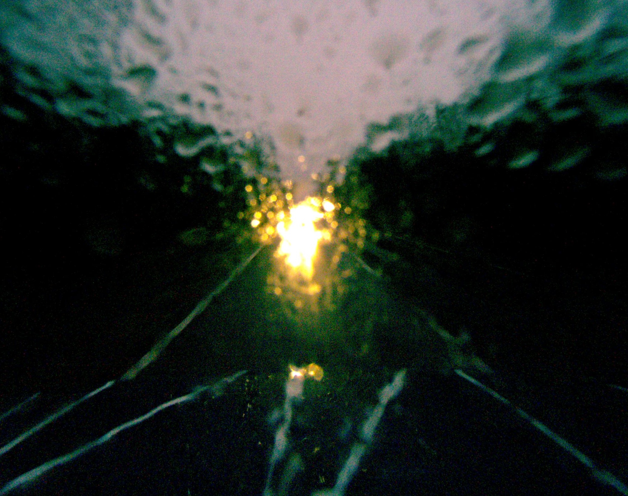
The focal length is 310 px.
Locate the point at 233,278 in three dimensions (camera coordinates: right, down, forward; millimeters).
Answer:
(-1994, 754, 7803)

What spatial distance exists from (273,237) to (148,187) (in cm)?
1053

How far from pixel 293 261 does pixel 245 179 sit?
1611 inches

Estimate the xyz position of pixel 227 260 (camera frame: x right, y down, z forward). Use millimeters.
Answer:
(-3118, 455, 11287)

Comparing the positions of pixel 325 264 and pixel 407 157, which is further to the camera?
pixel 407 157

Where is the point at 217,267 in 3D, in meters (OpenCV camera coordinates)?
(-3.12, 0.63, 10.07)

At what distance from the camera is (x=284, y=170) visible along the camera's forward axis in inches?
2200

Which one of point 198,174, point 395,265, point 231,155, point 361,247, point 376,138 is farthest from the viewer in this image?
point 376,138

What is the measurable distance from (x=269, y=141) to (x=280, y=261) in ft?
166

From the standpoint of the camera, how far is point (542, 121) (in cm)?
1628

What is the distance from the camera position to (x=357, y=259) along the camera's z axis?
10.1 m

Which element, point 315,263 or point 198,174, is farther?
point 198,174

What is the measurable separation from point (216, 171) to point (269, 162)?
2987 centimetres

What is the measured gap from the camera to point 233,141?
52758 millimetres

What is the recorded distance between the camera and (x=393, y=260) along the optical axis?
10.0 metres

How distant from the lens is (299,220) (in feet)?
105

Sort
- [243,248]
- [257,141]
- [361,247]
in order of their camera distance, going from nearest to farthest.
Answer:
[361,247], [243,248], [257,141]

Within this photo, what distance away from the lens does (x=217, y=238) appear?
20.5m

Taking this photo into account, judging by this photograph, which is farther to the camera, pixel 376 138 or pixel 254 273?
pixel 376 138

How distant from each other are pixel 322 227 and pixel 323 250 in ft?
46.9

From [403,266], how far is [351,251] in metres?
3.20

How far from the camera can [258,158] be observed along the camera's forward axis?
56.0m

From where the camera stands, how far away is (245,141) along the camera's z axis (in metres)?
51.8
